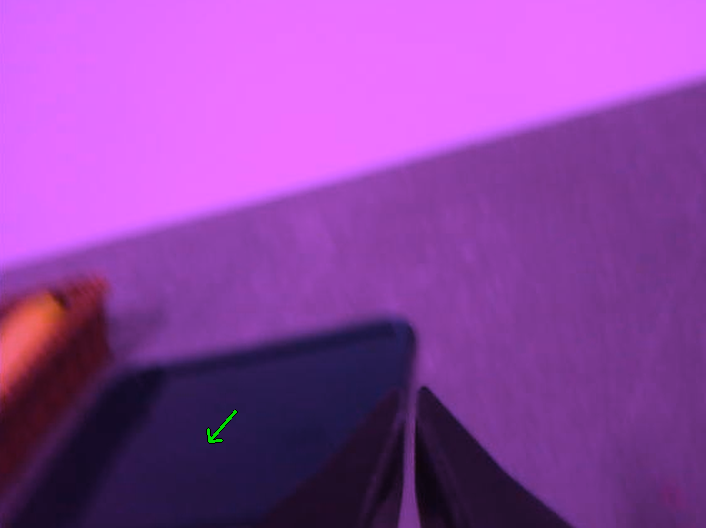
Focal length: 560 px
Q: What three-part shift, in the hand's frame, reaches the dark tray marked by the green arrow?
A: Left: 13.1 centimeters, then down: 16.9 centimeters, then forward: 20.6 centimeters.
